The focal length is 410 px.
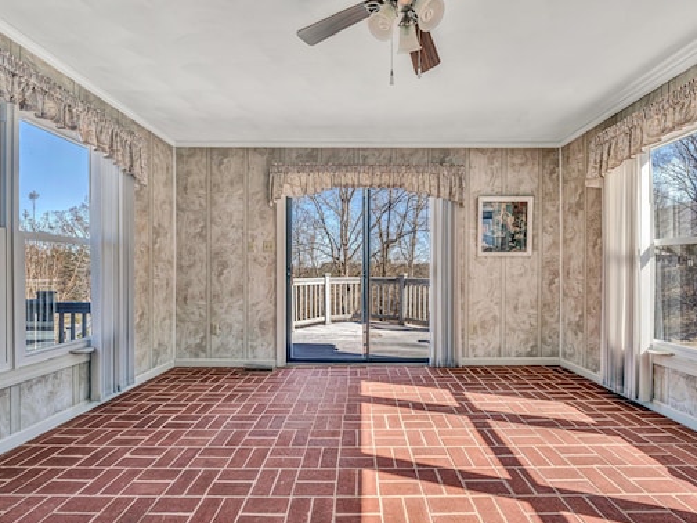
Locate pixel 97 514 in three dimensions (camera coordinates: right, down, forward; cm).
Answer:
(-121, 121, 194)

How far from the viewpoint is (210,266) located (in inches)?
188

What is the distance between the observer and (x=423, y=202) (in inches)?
225

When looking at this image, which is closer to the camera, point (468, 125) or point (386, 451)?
point (386, 451)

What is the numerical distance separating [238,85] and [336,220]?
274cm

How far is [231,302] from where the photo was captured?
188 inches

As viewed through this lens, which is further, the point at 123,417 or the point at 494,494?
the point at 123,417

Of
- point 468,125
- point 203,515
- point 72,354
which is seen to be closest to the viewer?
point 203,515

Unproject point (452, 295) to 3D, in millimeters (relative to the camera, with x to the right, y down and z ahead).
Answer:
(1181, 386, 4771)

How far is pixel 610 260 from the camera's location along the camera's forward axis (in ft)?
12.7

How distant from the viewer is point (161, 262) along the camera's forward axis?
4438 millimetres

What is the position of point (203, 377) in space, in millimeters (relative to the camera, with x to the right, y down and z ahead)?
(-1533, 1221, 4321)

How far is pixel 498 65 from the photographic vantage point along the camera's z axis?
3.02 m

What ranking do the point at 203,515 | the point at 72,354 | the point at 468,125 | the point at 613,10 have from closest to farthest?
the point at 203,515 < the point at 613,10 < the point at 72,354 < the point at 468,125

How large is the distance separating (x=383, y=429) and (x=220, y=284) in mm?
2685

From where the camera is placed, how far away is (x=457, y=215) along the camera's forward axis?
15.9ft

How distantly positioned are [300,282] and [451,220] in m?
2.68

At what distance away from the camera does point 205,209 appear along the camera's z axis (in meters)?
4.76

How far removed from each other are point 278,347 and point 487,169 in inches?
126

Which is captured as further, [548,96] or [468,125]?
[468,125]

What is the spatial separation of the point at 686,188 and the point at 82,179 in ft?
15.4

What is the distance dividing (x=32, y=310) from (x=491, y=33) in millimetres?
3518

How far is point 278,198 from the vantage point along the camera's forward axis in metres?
4.70
